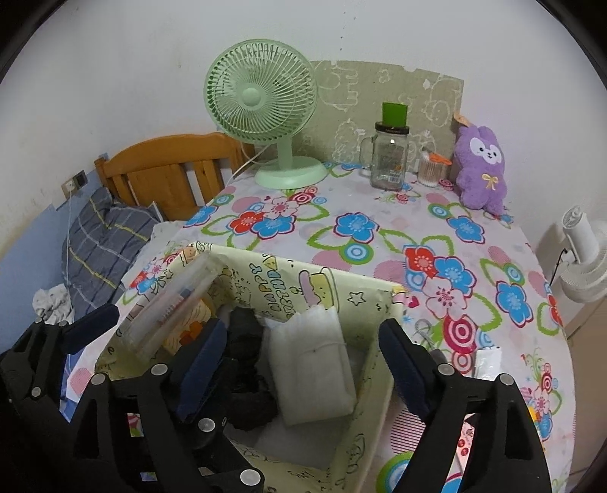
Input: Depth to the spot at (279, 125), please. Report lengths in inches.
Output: 14.5 in
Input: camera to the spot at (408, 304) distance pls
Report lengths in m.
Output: 0.257 m
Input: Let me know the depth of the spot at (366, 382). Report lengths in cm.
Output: 13.6 cm
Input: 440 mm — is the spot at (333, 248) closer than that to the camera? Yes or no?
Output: yes
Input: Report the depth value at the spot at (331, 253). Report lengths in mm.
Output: 332 mm
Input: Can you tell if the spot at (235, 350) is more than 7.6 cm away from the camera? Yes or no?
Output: yes
